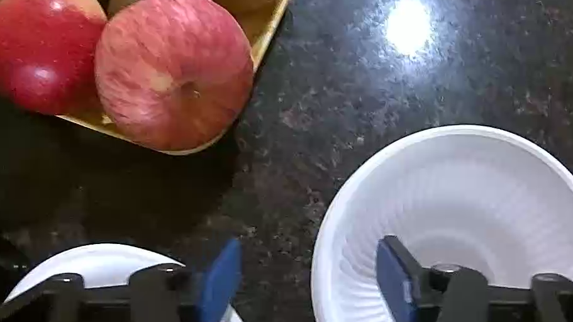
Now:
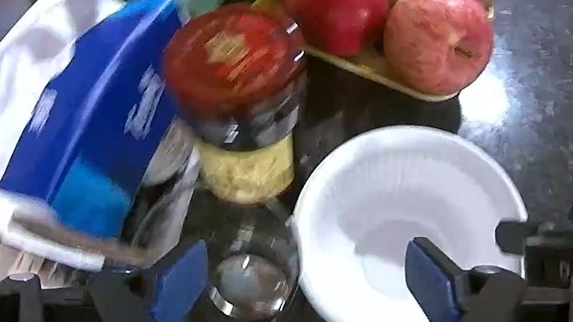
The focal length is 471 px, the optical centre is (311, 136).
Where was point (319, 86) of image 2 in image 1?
[64, 155]
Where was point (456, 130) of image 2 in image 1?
[226, 189]
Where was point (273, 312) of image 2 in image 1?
out of view
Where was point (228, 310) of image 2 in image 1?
out of view
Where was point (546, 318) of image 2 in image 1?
on the gripper
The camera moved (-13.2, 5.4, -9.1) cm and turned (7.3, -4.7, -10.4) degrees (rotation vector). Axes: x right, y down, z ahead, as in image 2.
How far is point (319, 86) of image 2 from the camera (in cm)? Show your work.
Same point in image 1: (64, 155)
Lens distortion: too large to triangulate
Estimated depth ~ 34.2 cm
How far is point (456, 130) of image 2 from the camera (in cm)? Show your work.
Same point in image 1: (226, 189)
Lens distortion: small
Without the rotation = (226, 189) rotated by (-7.3, 4.7, 10.4) degrees = (250, 237)
Disparity in x = 250 - 456 = -206 px
Pixels from centre = 250 - 311 = -61 px
Depth = (focal length * move right - pixels from centre * move ahead) / disparity = (471 * (-13.2) - (-61) * (-9.1)) / (-206) = (-6217.2 - 555.1) / (-206) = -6772.3 / (-206) = 32.9 cm
